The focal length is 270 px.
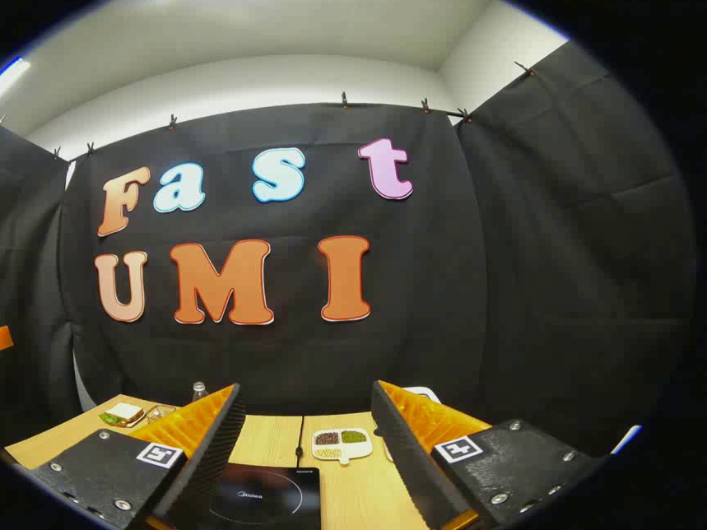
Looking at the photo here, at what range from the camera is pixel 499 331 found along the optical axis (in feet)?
2.887

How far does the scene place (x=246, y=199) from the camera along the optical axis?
836mm

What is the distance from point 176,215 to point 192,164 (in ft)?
0.811

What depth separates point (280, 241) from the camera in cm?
83.7

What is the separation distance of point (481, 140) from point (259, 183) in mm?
954

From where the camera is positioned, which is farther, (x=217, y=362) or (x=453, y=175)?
(x=453, y=175)

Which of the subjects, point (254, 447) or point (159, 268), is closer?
point (254, 447)

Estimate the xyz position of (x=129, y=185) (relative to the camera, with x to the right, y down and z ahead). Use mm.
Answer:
(-914, -402, 760)

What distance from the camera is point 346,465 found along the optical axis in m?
0.464

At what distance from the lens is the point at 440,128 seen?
39.91 inches

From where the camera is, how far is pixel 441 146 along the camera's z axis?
3.273ft

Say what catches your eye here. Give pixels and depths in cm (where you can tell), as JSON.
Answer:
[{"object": "plate", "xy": [132, 422], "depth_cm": 43.9}, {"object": "white divided dish", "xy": [342, 443], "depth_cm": 55.9}, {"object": "induction cooktop", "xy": [262, 503]}]

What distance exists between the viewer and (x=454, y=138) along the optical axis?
102.1 cm

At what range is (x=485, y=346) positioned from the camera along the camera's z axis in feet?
3.038

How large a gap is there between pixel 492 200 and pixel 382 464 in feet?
3.486

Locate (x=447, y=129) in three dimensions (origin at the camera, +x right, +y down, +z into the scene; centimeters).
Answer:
(47.0, -70.2, 102.2)

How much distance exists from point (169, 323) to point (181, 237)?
35.8 cm
